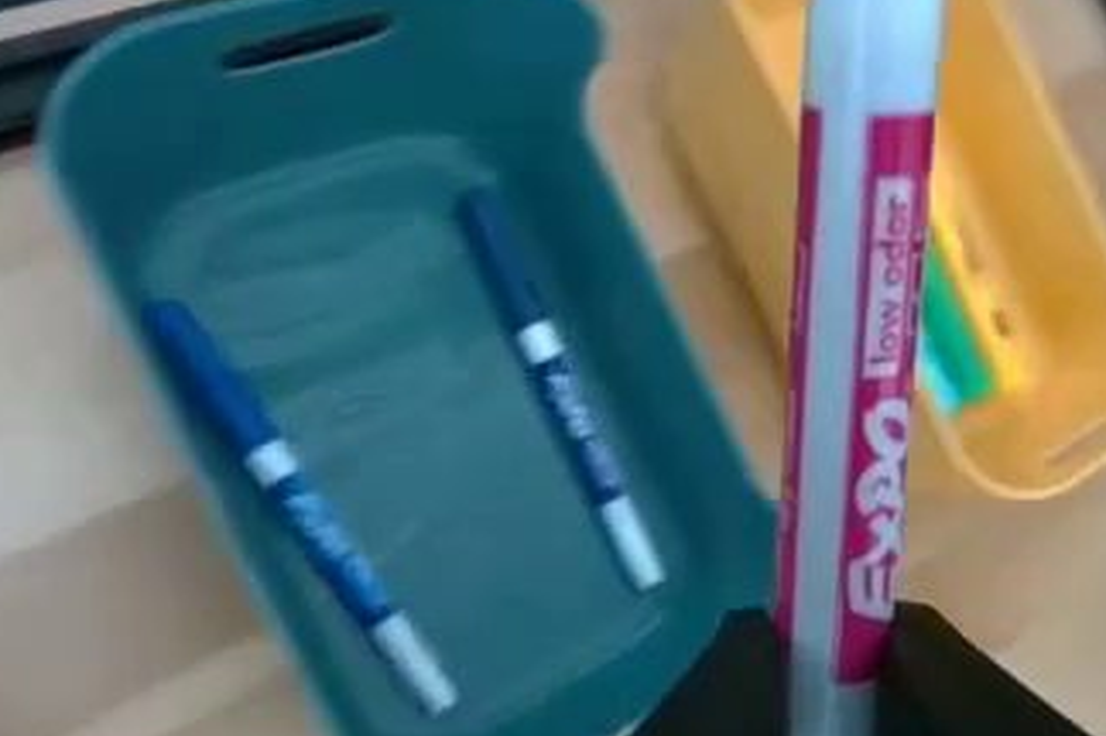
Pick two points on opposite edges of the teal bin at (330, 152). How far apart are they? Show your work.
Real span ~ 13.8 cm
Edges: (210, 489), (657, 266)
Span in pixels = sqrt((657 - 210)**2 + (489 - 266)**2) = 500 px
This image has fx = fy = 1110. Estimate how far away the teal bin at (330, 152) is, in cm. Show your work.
Distance from the camera = focal length * real span / span in pixels = 1110 * 13.8 / 500 = 30.6 cm
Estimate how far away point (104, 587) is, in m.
0.288
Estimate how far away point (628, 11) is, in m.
0.392
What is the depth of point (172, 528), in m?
0.298
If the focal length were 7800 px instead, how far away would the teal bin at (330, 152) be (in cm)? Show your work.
Distance from the camera = focal length * real span / span in pixels = 7800 * 13.8 / 500 = 215.3 cm
